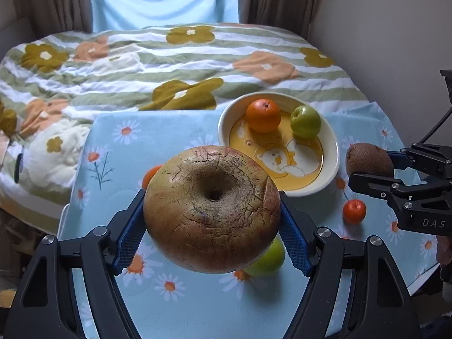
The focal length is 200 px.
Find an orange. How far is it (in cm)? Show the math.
Location: (262, 113)
Edge pixels: (245, 115), (281, 115)
Span in pixels = 281 − 245 = 36 px
Real span ≈ 5.7 cm
Distance from the camera = focal length × real span / span in pixels = 200 × 5.7 / 36 = 31.7 cm
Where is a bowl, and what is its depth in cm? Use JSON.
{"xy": [287, 103], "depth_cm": 34.4}
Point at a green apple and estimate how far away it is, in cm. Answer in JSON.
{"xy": [305, 119], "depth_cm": 28.5}
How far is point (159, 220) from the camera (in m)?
0.08
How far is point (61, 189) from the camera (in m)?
0.44
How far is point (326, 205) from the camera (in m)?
0.25
